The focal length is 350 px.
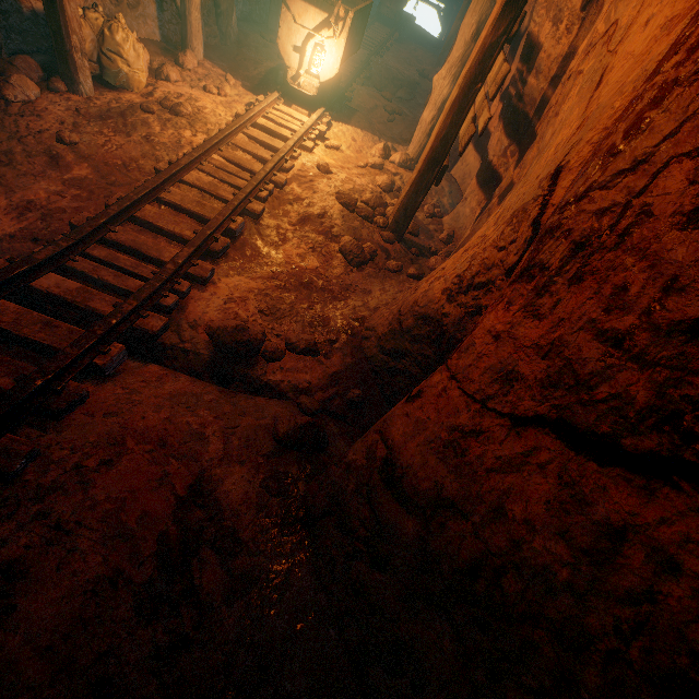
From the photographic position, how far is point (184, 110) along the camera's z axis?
4.48 metres

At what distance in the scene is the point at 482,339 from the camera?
157cm

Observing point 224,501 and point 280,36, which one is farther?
point 280,36

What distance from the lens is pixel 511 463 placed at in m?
1.22

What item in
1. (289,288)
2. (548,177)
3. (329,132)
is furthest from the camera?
(329,132)

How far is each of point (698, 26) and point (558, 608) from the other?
1.90m

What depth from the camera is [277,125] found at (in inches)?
211

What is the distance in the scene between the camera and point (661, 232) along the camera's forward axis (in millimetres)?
1026

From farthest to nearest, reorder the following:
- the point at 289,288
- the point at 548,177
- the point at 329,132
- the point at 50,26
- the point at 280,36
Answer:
1. the point at 329,132
2. the point at 280,36
3. the point at 50,26
4. the point at 289,288
5. the point at 548,177

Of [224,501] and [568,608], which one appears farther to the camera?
[224,501]

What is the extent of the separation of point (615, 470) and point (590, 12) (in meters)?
3.93

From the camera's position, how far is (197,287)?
10.2 ft

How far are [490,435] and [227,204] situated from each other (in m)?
3.43

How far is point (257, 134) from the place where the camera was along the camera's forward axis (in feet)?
16.0

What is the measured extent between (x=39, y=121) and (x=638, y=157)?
524cm

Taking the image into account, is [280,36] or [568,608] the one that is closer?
[568,608]

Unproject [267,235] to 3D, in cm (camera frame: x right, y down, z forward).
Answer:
(-93, -129, 395)

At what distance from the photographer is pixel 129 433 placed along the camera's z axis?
77.0 inches

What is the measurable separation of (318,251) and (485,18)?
13.4 feet

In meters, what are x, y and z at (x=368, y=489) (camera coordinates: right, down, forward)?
(0.09, 0.66, 1.64)

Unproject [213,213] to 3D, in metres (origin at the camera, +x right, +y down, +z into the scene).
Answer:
(-1.40, -1.40, 3.60)

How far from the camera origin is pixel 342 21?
4906mm

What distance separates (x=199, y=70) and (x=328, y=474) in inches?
272
